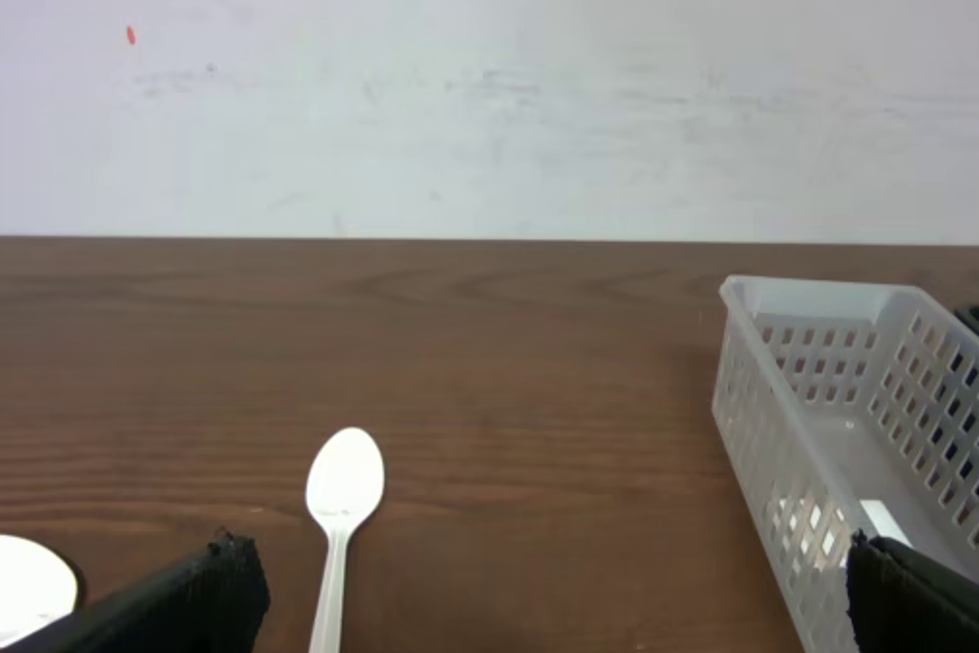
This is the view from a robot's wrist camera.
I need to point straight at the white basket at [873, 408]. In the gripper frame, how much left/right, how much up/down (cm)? The gripper should go 20.9 cm right and 13.9 cm down.
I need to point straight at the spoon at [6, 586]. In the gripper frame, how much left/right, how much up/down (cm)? To line the gripper up with the spoon at [6, 586] in its own frame, it should move 22.2 cm left and 12.7 cm down.
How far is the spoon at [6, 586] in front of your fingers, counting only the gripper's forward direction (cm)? About 11.4 cm.
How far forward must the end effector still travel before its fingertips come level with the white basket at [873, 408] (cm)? Still 27.4 cm.
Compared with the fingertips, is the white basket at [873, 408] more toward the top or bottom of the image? The white basket at [873, 408] is nearer the top of the image than the fingertips.
